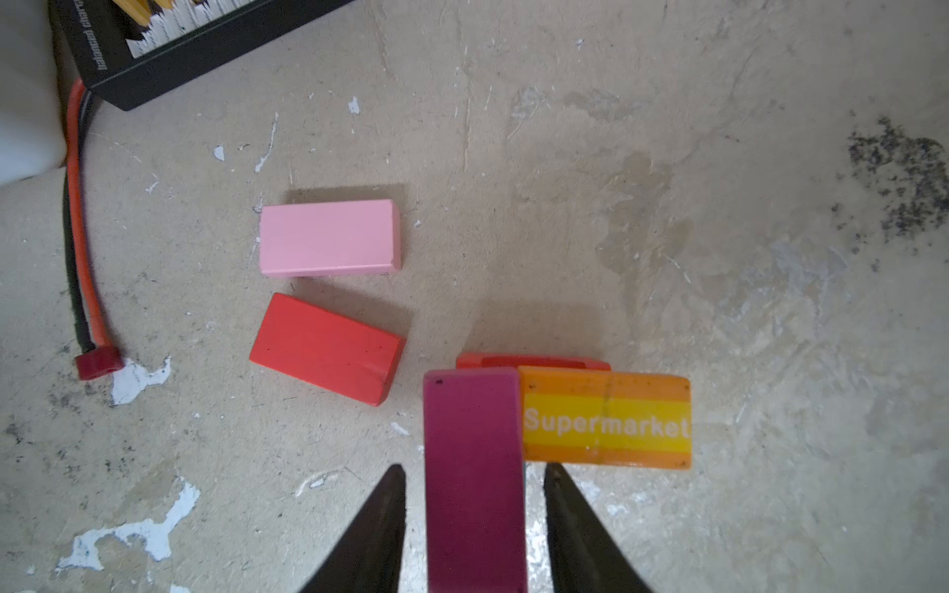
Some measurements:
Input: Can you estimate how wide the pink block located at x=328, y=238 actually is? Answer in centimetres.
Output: approx. 3.1 centimetres
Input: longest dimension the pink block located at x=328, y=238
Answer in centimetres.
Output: approx. 6.3 centimetres
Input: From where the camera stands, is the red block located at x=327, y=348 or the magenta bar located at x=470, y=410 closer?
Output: the magenta bar
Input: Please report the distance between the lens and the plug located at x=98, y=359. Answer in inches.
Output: approx. 6.0 inches
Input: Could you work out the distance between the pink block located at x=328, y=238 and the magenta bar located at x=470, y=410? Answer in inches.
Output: approx. 3.9 inches
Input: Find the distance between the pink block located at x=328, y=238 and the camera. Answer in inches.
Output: approx. 5.9 inches
